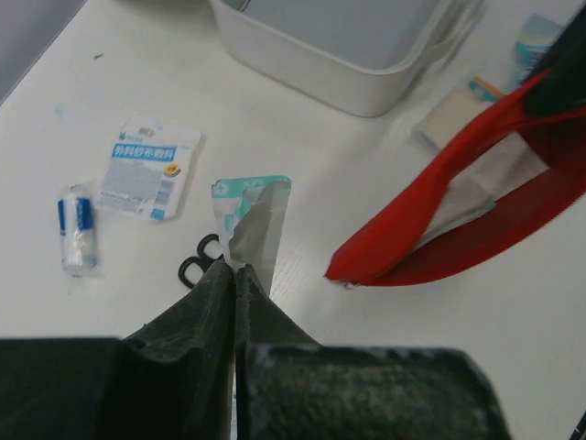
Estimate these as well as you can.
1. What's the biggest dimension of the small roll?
0.097m.
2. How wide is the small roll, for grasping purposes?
0.034m.
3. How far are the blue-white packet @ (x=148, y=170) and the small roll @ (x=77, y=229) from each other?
0.098m.
